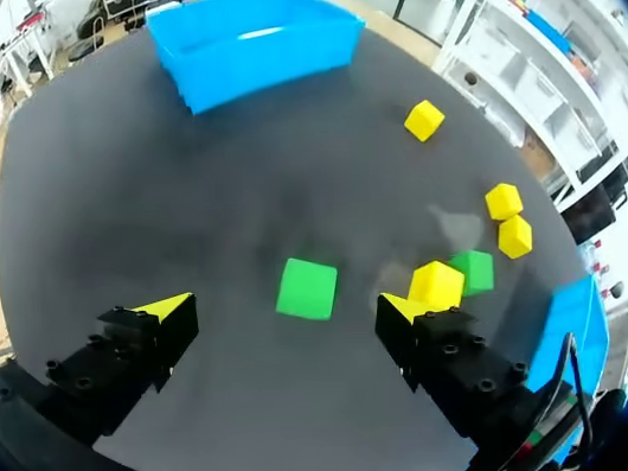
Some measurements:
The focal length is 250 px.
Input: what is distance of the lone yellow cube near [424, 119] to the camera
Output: The lone yellow cube near [424, 119] appears at a camera distance of 216 mm.
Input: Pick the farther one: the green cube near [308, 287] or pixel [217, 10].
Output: Ranking the green cube near [308, 287] and pixel [217, 10] by depth, the farther comes out as pixel [217, 10].
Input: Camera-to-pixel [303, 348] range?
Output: The camera is separated from pixel [303, 348] by 147 mm.
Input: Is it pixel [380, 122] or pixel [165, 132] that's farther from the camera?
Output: Seen from the camera, of pixel [380, 122] and pixel [165, 132] the further one is pixel [380, 122].
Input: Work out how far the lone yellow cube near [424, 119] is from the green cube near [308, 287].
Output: The actual distance between the lone yellow cube near [424, 119] and the green cube near [308, 287] is close to 202 mm.
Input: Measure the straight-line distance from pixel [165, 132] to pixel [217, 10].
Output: A string stretched from pixel [165, 132] to pixel [217, 10] would measure 211 mm.
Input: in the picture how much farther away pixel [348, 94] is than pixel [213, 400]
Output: In this image, pixel [348, 94] is behind pixel [213, 400] by roughly 114 mm.
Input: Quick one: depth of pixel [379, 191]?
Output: The camera is separated from pixel [379, 191] by 198 mm.
